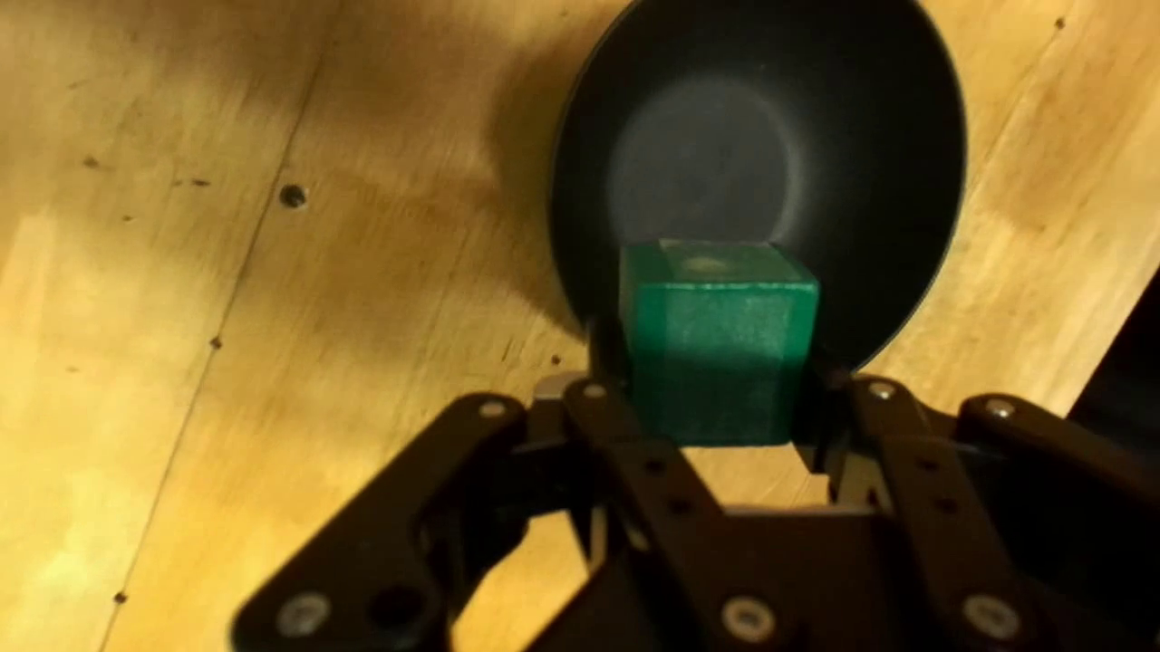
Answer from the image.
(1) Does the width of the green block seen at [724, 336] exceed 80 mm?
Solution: no
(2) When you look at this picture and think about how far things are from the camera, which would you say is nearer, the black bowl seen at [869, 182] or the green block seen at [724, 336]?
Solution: the green block
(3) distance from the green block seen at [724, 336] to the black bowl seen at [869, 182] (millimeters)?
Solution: 199 mm
